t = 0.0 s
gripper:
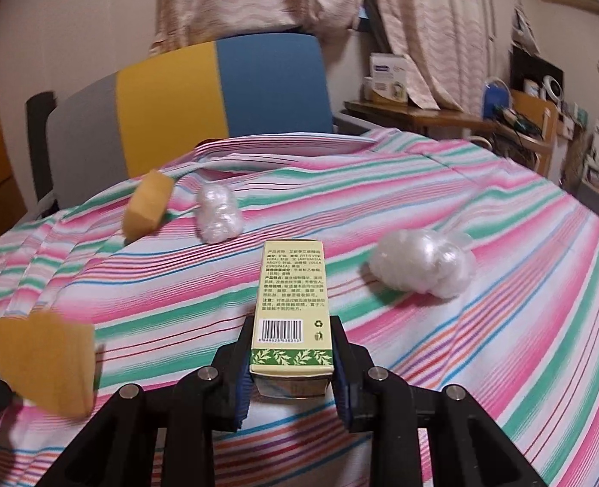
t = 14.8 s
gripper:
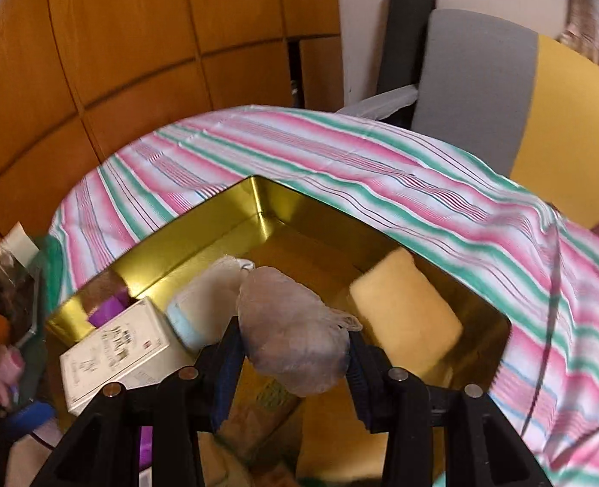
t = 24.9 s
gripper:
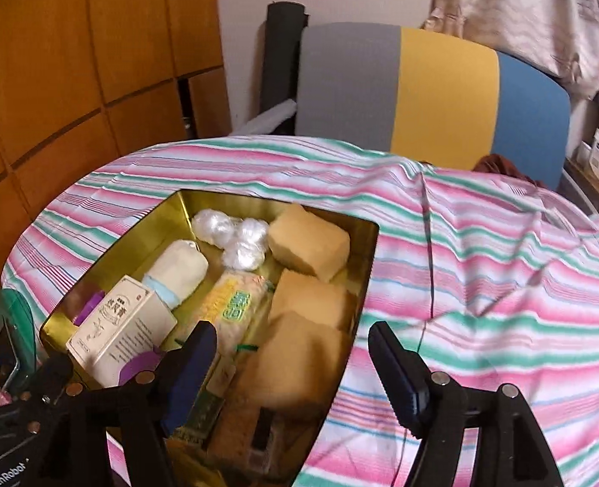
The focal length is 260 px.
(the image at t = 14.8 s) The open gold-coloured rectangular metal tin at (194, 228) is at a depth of ten inches.
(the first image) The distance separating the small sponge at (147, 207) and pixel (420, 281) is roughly nine inches.
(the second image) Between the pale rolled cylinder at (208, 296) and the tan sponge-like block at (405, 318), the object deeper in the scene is the pale rolled cylinder.
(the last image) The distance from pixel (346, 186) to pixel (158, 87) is thirty-six inches.
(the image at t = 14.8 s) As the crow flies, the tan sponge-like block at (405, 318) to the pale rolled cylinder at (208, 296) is five inches.
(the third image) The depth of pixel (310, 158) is nineteen inches.
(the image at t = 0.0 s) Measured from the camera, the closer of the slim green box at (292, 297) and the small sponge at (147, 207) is the slim green box.
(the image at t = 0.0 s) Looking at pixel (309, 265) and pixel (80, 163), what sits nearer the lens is pixel (309, 265).
